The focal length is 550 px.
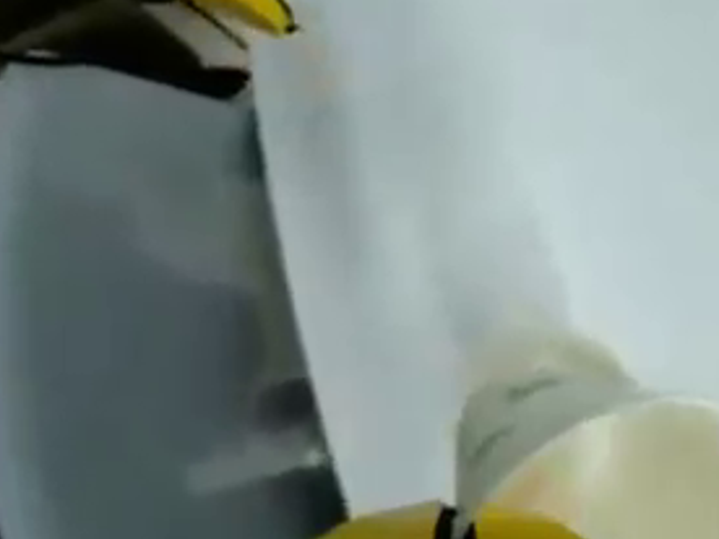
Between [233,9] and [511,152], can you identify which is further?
[511,152]

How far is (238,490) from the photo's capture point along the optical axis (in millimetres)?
296

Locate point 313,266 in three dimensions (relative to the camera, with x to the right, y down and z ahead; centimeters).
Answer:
(-2.6, -0.1, 31.9)

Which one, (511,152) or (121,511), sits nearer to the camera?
(121,511)

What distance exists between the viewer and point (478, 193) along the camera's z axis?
11.90 inches

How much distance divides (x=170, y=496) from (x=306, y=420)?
0.107 metres

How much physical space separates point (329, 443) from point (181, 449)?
8.5cm

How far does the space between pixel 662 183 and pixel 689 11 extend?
127 millimetres

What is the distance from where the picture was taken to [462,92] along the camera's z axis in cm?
31.1

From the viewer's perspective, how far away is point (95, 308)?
0.832 feet

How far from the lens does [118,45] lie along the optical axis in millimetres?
682

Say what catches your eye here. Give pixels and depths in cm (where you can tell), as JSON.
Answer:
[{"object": "white chair", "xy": [108, 305], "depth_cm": 26.0}, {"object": "white paper cup", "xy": [642, 488]}]

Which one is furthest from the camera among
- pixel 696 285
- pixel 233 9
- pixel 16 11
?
pixel 16 11

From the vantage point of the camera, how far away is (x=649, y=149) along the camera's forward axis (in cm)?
28.2

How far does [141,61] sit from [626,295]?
71.9 cm

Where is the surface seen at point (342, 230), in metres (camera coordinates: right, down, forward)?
(-0.010, -0.022, 0.318)

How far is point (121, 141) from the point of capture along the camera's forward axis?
0.905 ft

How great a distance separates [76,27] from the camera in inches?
24.98
